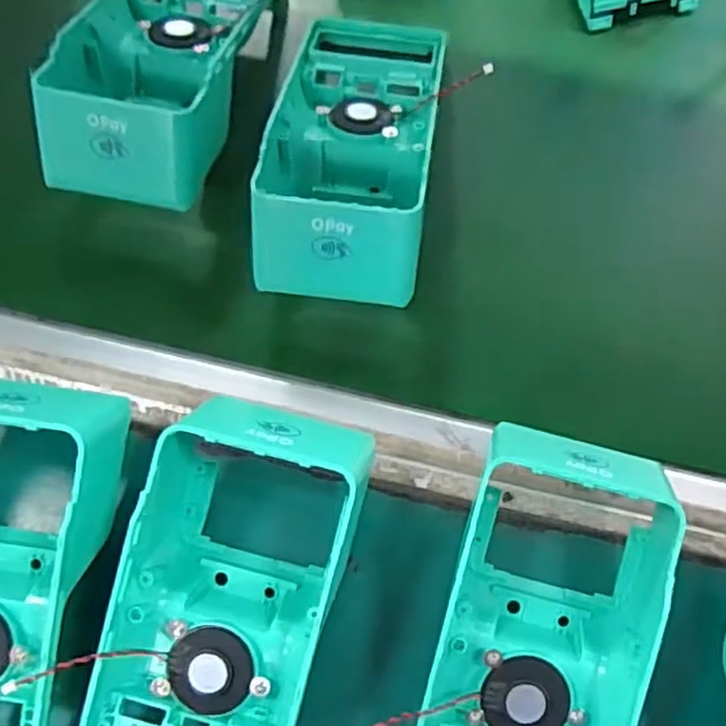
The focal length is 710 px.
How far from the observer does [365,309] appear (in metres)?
0.375

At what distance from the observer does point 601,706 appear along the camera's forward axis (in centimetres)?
26.2

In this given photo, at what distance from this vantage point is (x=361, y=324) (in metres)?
0.372

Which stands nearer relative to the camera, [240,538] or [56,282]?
[240,538]

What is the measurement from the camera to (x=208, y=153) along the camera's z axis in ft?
1.277

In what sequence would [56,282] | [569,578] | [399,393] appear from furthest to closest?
[56,282] > [399,393] > [569,578]

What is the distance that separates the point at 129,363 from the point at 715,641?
0.989 feet

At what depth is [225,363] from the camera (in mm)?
364

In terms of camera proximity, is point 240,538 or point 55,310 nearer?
point 240,538

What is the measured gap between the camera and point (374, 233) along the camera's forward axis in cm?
33.8

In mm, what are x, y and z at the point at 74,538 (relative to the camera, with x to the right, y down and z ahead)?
(-112, 69, 279)

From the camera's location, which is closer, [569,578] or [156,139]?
[569,578]

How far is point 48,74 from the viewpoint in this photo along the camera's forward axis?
15.03 inches

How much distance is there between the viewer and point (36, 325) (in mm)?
377

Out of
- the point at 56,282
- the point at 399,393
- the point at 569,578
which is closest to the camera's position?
the point at 569,578

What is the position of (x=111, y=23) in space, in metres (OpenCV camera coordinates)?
(-0.136, -0.184, 0.430)

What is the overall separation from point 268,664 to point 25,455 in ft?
0.523

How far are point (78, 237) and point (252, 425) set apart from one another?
0.605 ft

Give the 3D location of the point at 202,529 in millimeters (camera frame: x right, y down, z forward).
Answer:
(-72, 76, 317)

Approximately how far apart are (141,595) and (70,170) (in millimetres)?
219

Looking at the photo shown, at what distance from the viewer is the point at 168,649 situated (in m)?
0.283

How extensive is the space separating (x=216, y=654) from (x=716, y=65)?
0.436 metres

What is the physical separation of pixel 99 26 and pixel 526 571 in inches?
14.40
